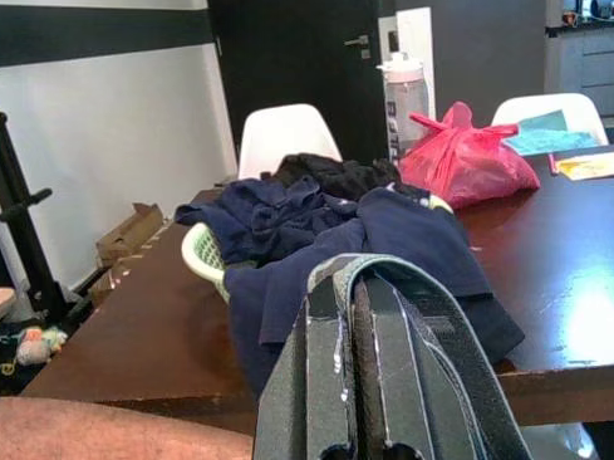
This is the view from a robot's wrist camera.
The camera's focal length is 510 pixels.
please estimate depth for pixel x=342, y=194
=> 60.9cm
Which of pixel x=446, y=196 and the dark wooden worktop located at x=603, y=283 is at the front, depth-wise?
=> the dark wooden worktop located at x=603, y=283
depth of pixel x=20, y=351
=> 135.9cm
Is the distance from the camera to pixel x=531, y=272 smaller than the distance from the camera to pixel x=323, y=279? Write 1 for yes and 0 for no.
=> 0
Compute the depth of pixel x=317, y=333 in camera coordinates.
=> 8.1cm
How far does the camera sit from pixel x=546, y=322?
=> 50.1cm
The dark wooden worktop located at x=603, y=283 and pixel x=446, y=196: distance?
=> 27.2cm
